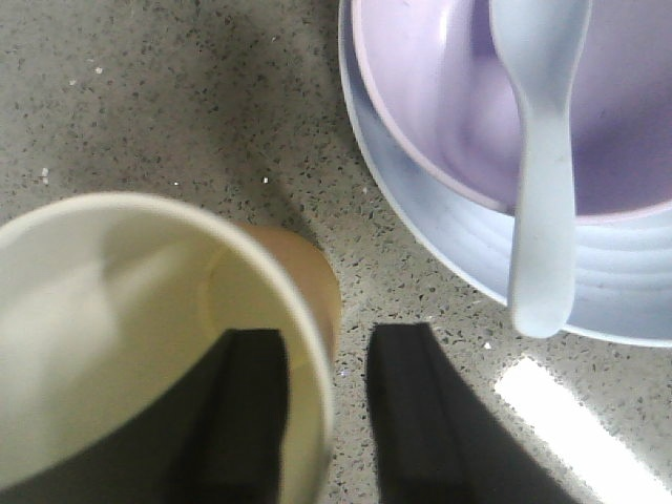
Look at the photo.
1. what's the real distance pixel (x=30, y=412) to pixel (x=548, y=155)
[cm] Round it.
15 cm
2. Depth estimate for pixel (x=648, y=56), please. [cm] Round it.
19 cm
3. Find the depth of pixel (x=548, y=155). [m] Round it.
0.15 m
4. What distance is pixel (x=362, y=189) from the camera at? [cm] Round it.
23 cm
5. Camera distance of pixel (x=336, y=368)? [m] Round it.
0.23 m
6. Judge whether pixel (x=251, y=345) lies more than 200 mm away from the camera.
no
